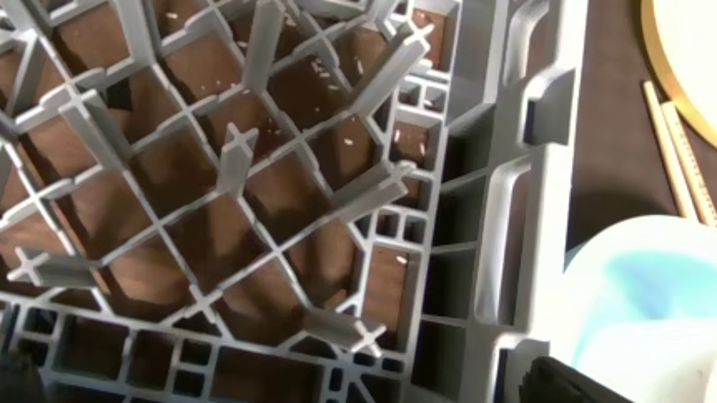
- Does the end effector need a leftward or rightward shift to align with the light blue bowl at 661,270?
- Right
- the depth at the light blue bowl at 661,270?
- 9.5 inches
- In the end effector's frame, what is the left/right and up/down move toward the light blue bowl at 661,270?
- Right 6.8 inches, down 2.6 inches
